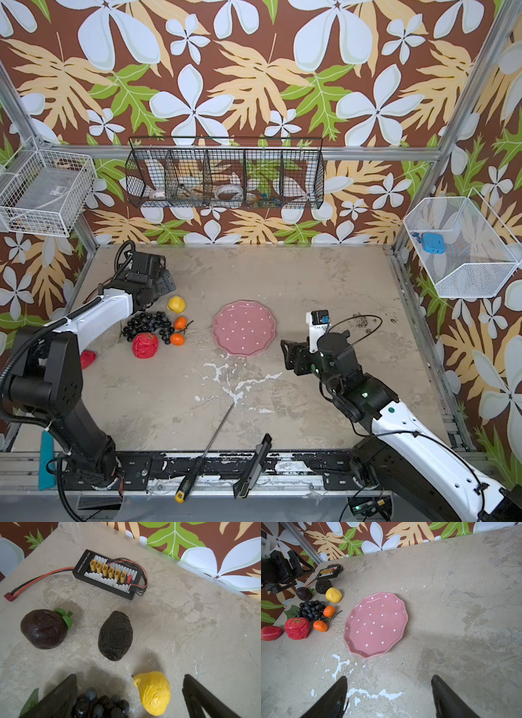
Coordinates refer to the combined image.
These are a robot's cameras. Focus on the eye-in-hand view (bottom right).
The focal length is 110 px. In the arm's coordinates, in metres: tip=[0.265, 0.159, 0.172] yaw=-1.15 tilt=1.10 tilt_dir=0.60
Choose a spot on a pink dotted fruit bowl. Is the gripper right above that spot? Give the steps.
Pink dotted fruit bowl: pixel (376, 625)
Going straight down, the gripper lands at: (414, 692)
Error right in the picture ≈ -0.085 m
Error up in the picture ≈ 0.154 m
Picture right, in the arm's axes = (cos(yaw), sin(yaw)) = (cos(-1.15), sin(-1.15)) = (0.408, -0.913)
Picture up, in the arm's axes = (-sin(yaw), cos(yaw)) = (0.913, 0.408)
Move = error right × picture right + error up × picture up = -0.085 × (0.408, -0.913) + 0.154 × (0.913, 0.408) = (0.106, 0.140) m
Target = tip + move = (0.265, 0.159) + (0.106, 0.140) = (0.371, 0.299) m
Length of the move = √(0.106² + 0.140²) = 0.176 m
Lined up (within 0.02 m)? 0.176 ≥ 0.02, so no
